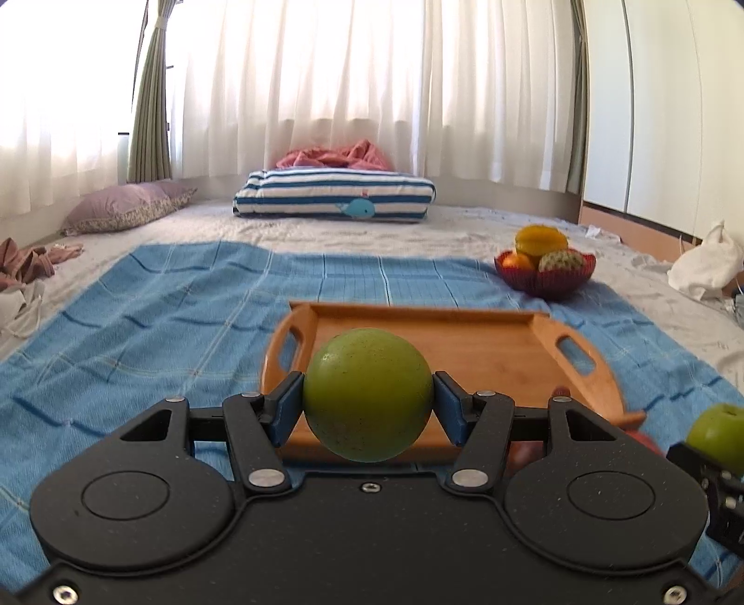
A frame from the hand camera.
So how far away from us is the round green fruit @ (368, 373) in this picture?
It's about 12.2 cm away.
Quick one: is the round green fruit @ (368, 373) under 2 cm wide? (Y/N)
N
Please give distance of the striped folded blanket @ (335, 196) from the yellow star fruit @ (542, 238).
About 73.5 cm.
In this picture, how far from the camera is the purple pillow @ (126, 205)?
I'd say 105.9 cm.
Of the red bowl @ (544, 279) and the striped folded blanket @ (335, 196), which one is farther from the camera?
The striped folded blanket lies farther out.
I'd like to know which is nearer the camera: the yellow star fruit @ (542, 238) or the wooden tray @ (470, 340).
The wooden tray is nearer.
